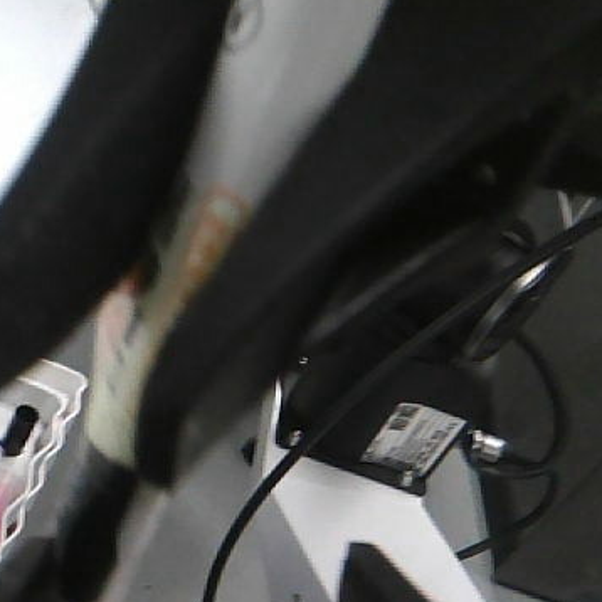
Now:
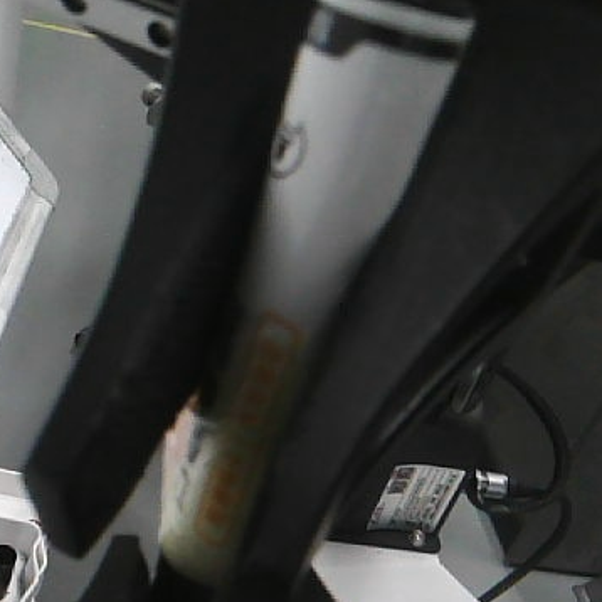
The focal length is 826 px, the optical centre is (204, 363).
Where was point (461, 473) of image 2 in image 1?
[460, 423]
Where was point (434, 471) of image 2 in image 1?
[436, 416]
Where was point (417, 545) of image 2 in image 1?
[404, 485]
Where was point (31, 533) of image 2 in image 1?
[54, 403]
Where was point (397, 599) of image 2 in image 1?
[376, 531]
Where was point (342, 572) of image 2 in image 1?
[328, 491]
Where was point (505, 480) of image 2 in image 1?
[501, 444]
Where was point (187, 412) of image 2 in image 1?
moved
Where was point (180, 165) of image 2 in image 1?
moved
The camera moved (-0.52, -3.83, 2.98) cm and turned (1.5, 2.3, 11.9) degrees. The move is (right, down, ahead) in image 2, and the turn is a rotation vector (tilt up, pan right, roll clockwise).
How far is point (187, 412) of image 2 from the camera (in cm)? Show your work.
In image 1: it moved, so can't triangulate
Depth: about 10.0 cm
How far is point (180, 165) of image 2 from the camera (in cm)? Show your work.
In image 1: it moved, so can't triangulate
Depth: about 8.7 cm
